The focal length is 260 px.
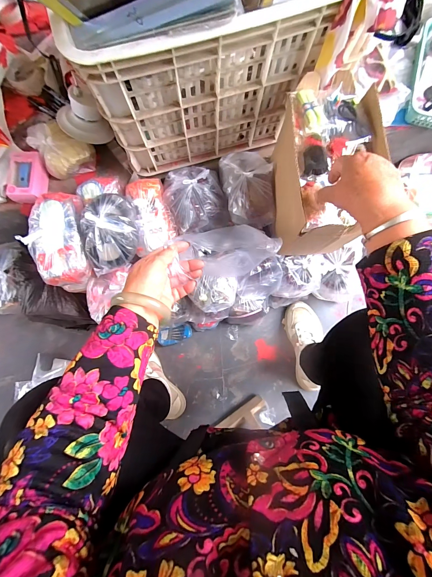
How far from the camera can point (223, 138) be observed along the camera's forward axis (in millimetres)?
589

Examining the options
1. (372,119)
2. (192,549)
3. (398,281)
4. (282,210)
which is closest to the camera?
(192,549)

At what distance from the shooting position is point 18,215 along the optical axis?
690mm

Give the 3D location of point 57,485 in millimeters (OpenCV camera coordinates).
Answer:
(-145, 180, 240)

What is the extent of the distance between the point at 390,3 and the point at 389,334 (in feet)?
1.463

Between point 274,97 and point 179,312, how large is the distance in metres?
0.496

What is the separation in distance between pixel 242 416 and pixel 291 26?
0.795 m

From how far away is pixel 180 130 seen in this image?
525 mm

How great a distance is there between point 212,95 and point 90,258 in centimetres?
38.7

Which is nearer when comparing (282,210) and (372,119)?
(372,119)

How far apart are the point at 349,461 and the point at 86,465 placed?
0.242 m

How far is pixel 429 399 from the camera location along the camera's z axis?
0.824 feet

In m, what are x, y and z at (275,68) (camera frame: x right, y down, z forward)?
(0.099, -0.368, 0.440)

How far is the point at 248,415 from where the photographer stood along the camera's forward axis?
0.709m

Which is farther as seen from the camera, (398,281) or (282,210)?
(282,210)

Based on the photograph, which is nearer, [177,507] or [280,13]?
[177,507]

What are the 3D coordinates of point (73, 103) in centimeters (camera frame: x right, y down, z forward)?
(-31.4, -40.7, 57.9)

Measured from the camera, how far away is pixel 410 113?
64.8 cm

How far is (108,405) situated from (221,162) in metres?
0.537

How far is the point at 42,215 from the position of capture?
21.42 inches

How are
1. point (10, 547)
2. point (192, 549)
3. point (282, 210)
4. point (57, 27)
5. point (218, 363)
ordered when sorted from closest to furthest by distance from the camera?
point (192, 549), point (10, 547), point (57, 27), point (282, 210), point (218, 363)

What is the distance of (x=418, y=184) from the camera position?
2.551 ft

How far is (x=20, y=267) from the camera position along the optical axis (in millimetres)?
627
